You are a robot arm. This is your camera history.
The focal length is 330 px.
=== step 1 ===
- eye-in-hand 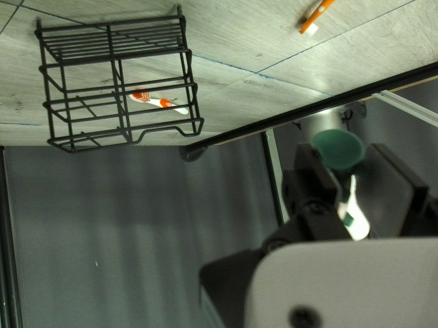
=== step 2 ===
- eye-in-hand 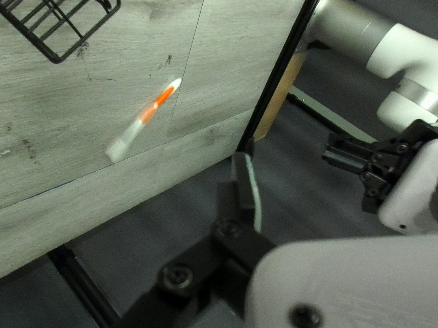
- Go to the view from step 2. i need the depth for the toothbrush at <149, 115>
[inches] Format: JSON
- {"result_in": 20.0}
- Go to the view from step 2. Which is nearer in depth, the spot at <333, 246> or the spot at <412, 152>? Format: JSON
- {"result": "spot at <333, 246>"}
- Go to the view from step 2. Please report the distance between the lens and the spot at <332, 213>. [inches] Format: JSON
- {"result_in": 34.6}
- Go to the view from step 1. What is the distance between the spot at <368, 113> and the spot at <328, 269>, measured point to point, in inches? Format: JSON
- {"result_in": 38.4}
